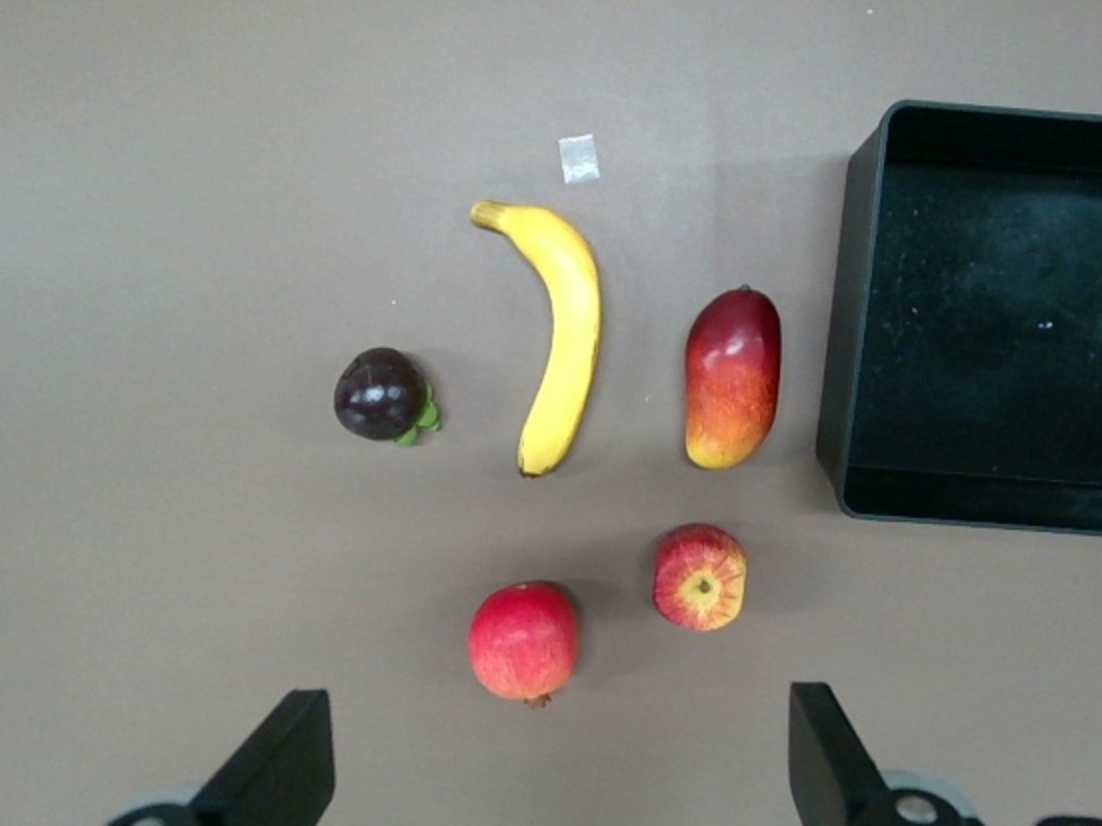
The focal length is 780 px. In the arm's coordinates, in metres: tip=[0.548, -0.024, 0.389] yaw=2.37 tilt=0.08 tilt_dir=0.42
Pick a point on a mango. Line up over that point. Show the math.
Mango: pixel (733, 375)
Where the gripper would land: (617, 406)
Offset right in the image ≈ 0.075 m
Offset up in the image ≈ 0.027 m
Image right, in the arm's axes = (cos(yaw), sin(yaw)) = (cos(2.37), sin(2.37)) = (-0.717, 0.697)
Image up, in the arm's axes = (-sin(yaw), cos(yaw)) = (-0.697, -0.717)
Move = offset right × image right + offset up × image up = 0.075 × (-0.717, 0.697) + 0.027 × (-0.697, -0.717) = (-0.073, 0.033) m
Goal = tip + move = (0.548, -0.024) + (-0.073, 0.033) = (0.475, 0.009) m
Distance to move = √((-0.073)² + 0.033²) = 0.080 m
Lined up to begin with (within 0.02 m)? 0.080 ≥ 0.02, so no
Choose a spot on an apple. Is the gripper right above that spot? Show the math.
Apple: pixel (703, 579)
Where the gripper would land: (617, 406)
Offset right in the image ≈ 0.056 m
Offset up in the image ≈ -0.108 m
Image right, in the arm's axes = (cos(yaw), sin(yaw)) = (cos(2.37), sin(2.37)) = (-0.717, 0.697)
Image up, in the arm's axes = (-sin(yaw), cos(yaw)) = (-0.697, -0.717)
Move = offset right × image right + offset up × image up = 0.056 × (-0.717, 0.697) + (-0.108) × (-0.697, -0.717) = (0.035, 0.116) m
Goal = tip + move = (0.548, -0.024) + (0.035, 0.116) = (0.583, 0.092) m
Distance to move = √(0.035² + 0.116²) = 0.121 m
Lined up (within 0.02 m)? 0.121 ≥ 0.02, so no
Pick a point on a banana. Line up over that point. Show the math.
Banana: pixel (563, 333)
Where the gripper would land: (617, 406)
Offset right in the image ≈ -0.034 m
Offset up in the image ≈ 0.055 m
Image right, in the arm's axes = (cos(yaw), sin(yaw)) = (cos(2.37), sin(2.37)) = (-0.717, 0.697)
Image up, in the arm's axes = (-sin(yaw), cos(yaw)) = (-0.697, -0.717)
Move = offset right × image right + offset up × image up = -0.034 × (-0.717, 0.697) + 0.055 × (-0.697, -0.717) = (-0.014, -0.063) m
Goal = tip + move = (0.548, -0.024) + (-0.014, -0.063) = (0.534, -0.087) m
Distance to move = √((-0.014)² + (-0.063)²) = 0.065 m
Lined up to begin with (within 0.02 m)? 0.065 ≥ 0.02, so no
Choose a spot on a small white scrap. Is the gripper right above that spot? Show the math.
Small white scrap: pixel (583, 161)
Where the gripper would land: (617, 406)
Offset right in the image ≈ -0.020 m
Offset up in the image ≈ 0.169 m
Image right, in the arm's axes = (cos(yaw), sin(yaw)) = (cos(2.37), sin(2.37)) = (-0.717, 0.697)
Image up, in the arm's axes = (-sin(yaw), cos(yaw)) = (-0.697, -0.717)
Move = offset right × image right + offset up × image up = -0.020 × (-0.717, 0.697) + 0.169 × (-0.697, -0.717) = (-0.103, -0.135) m
Goal = tip + move = (0.548, -0.024) + (-0.103, -0.135) = (0.445, -0.159) m
Distance to move = √((-0.103)² + (-0.135)²) = 0.170 m
Lined up (within 0.02 m)? 0.170 ≥ 0.02, so no
